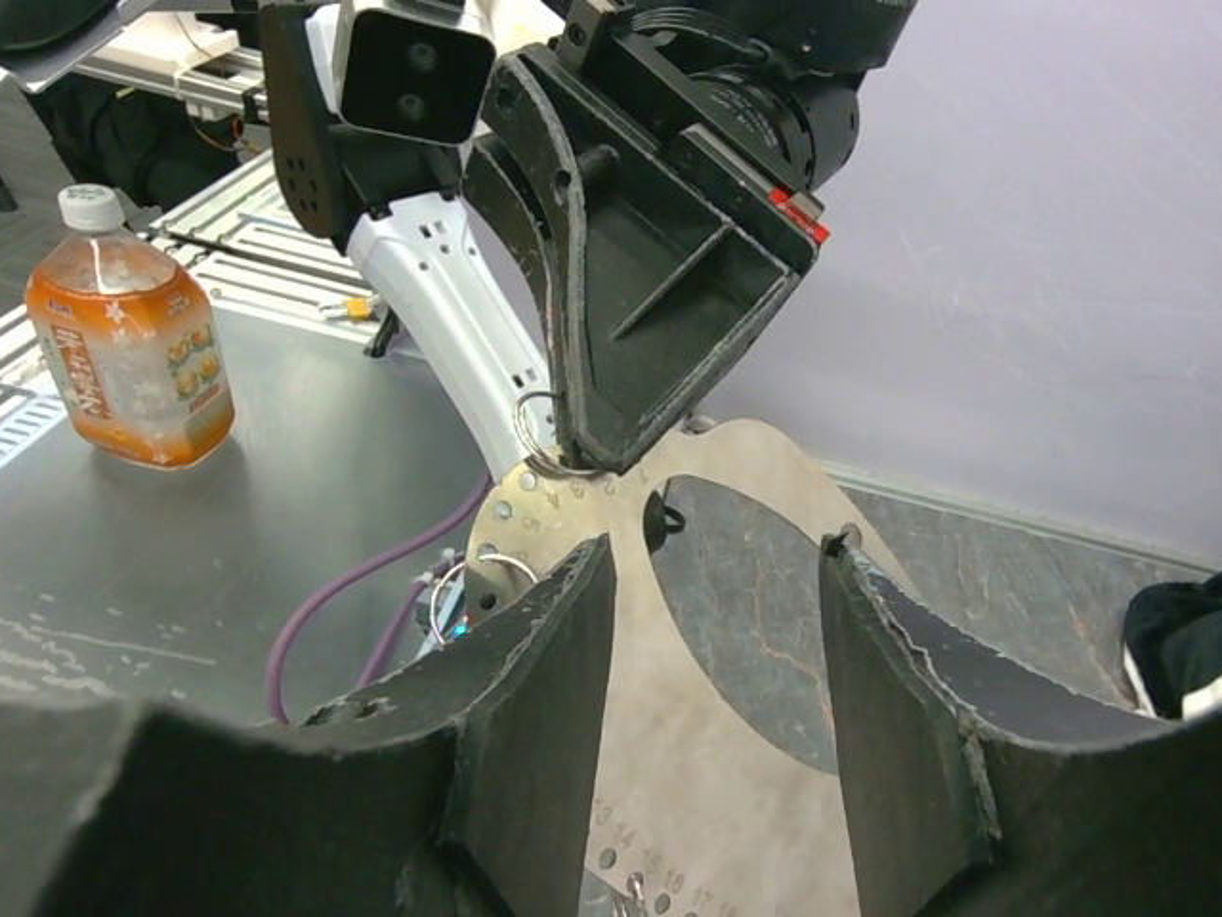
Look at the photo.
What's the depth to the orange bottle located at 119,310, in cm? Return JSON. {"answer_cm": 52.1}
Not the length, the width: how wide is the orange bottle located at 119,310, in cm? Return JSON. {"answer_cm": 10.9}
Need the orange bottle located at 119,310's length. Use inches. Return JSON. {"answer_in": 7.8}
